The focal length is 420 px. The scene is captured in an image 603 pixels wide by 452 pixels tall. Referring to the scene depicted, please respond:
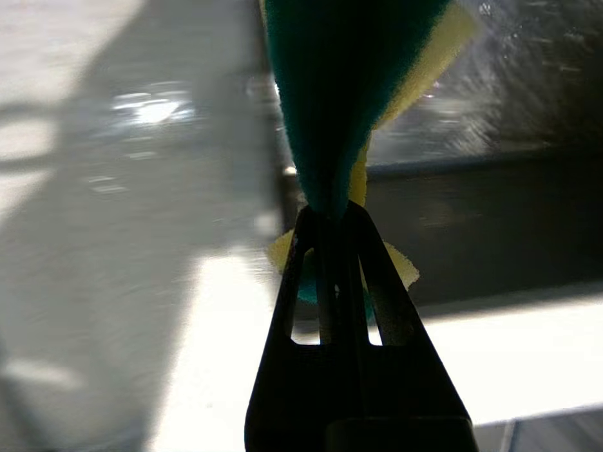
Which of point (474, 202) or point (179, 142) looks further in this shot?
point (474, 202)

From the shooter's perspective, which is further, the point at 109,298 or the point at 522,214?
the point at 522,214

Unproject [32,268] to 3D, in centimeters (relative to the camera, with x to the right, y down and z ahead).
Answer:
(-12.0, 1.9, 18.3)

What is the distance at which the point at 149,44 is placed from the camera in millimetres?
162

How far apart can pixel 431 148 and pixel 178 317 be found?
0.311 metres

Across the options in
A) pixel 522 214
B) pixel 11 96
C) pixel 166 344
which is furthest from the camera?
pixel 522 214

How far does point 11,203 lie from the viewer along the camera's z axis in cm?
17.2

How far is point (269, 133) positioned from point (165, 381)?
0.147m

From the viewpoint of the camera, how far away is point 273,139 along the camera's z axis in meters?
0.188

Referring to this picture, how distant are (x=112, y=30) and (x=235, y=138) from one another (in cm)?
6.1

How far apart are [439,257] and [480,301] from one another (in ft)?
0.187

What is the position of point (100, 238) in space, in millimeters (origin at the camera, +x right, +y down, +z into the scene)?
(-91, 6, 187)

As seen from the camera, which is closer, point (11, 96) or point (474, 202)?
point (11, 96)

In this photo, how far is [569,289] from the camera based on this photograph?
0.851 ft

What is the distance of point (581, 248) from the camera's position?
306 millimetres

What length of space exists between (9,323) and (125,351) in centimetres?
5.4

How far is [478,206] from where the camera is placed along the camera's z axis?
1.232 ft

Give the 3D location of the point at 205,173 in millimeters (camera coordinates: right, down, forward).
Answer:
(-43, -23, 188)

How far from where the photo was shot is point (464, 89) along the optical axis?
15.89 inches

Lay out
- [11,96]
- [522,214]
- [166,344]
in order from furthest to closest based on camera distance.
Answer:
[522,214] > [166,344] > [11,96]

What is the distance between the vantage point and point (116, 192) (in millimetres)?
181

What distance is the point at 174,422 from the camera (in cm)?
23.9

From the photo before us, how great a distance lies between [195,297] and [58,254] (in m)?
0.065
